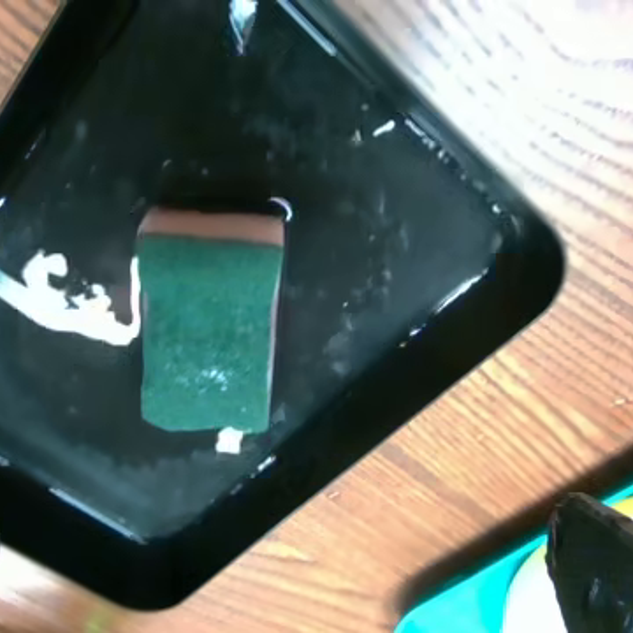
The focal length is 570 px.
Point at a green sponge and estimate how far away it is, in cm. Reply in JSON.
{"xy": [210, 326], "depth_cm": 22.4}
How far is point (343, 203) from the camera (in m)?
0.229
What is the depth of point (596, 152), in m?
0.221
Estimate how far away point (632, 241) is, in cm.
23.9
